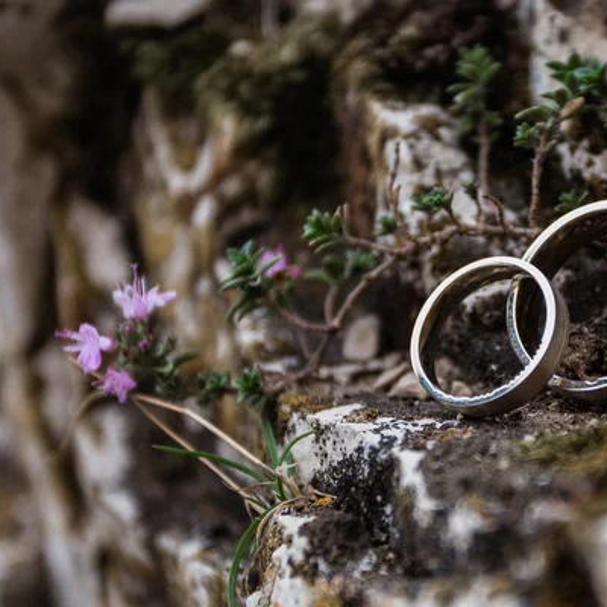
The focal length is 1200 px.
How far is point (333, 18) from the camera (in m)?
0.20
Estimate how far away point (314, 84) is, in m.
0.20
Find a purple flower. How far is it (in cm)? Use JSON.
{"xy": [140, 298], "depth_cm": 16.3}
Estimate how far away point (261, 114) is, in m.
0.19
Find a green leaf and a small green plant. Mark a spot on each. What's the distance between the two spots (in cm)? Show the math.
Green leaf: at (213, 459), depth ≈ 14.9 cm
Small green plant: at (477, 110), depth ≈ 17.1 cm
Offset in the image plane ≈ 5.8 cm
Depth offset = 17.1 − 14.9 = 2.2 cm
Straight-line distance = √(offset in the image plane² + depth offset²) = √(5.8² + 2.2²) = 6.2 cm
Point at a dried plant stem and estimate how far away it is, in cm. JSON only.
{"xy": [211, 430], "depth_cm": 15.5}
